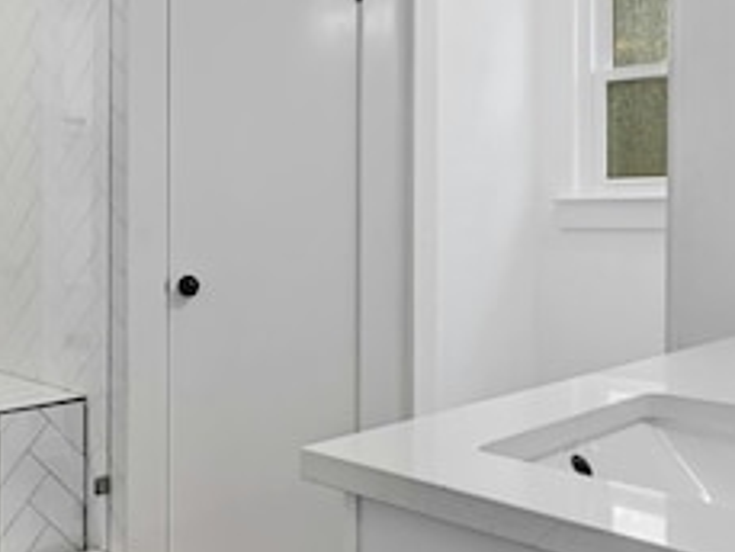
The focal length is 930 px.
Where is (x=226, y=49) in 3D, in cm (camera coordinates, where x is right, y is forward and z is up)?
(-43, 275, 68)

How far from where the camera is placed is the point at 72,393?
9.43ft

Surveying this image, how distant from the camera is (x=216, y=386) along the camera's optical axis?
2.81 metres

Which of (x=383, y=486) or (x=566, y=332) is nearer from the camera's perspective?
(x=383, y=486)

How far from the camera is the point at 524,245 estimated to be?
12.6 feet

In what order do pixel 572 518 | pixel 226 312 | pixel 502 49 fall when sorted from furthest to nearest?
pixel 502 49 > pixel 226 312 > pixel 572 518

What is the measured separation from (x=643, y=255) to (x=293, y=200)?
148cm

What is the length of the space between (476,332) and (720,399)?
6.76ft

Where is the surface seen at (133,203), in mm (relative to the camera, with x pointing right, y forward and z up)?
(-701, 2703, 216)

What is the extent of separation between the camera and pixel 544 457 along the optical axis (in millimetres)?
1162

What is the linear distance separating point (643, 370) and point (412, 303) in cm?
130

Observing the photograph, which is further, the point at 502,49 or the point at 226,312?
the point at 502,49

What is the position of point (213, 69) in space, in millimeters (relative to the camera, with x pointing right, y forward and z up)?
(-466, 2748, 623)

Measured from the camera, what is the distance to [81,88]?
9.24ft

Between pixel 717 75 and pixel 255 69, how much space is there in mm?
1172

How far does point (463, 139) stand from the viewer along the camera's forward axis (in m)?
3.37

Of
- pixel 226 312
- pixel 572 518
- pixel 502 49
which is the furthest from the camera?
pixel 502 49

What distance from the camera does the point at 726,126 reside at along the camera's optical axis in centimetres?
237

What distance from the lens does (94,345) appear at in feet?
9.32

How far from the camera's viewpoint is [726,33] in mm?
2349

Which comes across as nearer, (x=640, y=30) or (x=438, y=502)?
(x=438, y=502)

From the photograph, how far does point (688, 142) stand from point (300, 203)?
101 centimetres

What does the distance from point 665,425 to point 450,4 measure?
87.8 inches
